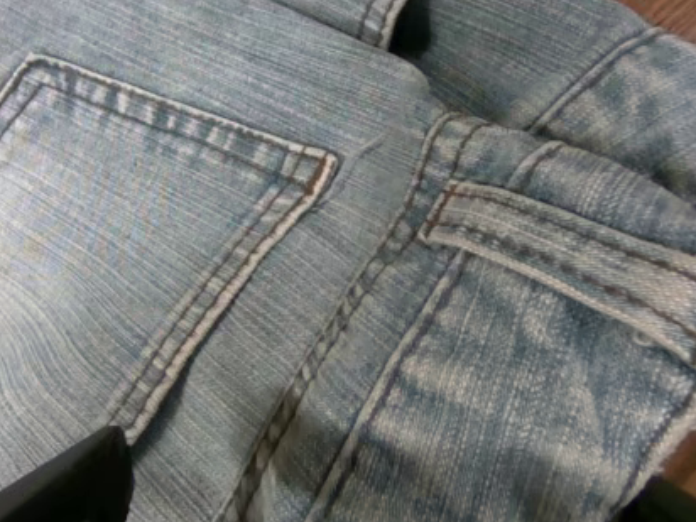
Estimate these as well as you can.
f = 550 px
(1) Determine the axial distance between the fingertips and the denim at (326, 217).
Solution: around 54 mm
